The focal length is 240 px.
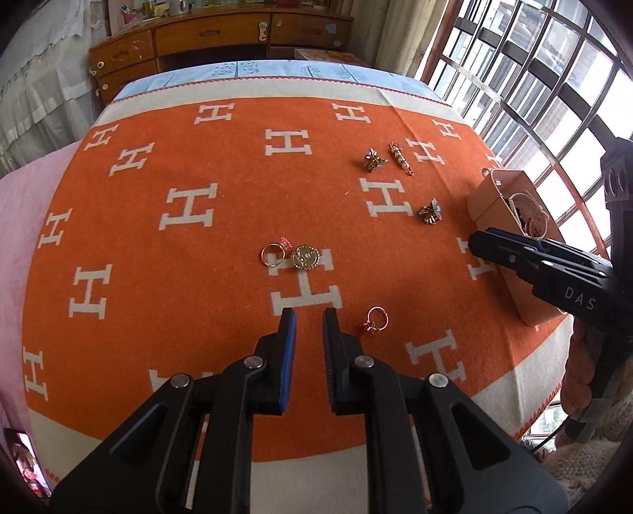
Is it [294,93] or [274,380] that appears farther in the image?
[294,93]

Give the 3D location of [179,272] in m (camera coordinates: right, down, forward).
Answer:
(-0.092, 0.017, 0.153)

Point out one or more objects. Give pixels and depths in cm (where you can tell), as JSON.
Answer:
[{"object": "round gold brooch", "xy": [305, 257], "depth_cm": 16.9}, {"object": "orange blanket", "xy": [197, 277], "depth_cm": 15.4}, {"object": "red stone", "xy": [375, 318], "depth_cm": 15.8}, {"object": "barred window", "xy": [554, 79]}]

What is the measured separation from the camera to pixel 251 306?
0.150m

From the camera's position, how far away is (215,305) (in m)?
0.147

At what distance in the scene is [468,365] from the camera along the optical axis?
5.75 inches

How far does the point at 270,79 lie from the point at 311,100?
92 mm

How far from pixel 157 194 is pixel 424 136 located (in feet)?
1.091

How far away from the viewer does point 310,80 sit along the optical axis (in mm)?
323

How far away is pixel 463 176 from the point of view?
25.9 centimetres

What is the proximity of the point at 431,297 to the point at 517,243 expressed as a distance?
0.080 metres

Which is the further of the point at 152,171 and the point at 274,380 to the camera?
the point at 152,171

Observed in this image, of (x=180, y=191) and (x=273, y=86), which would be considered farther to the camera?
(x=273, y=86)

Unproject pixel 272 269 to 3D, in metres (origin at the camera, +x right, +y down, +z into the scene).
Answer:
(-0.026, 0.015, 0.165)

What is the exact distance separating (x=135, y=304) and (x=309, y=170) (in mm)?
185

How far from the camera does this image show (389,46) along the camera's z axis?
0.535m

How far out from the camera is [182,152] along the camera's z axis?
0.209 metres

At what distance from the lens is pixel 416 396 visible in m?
0.062
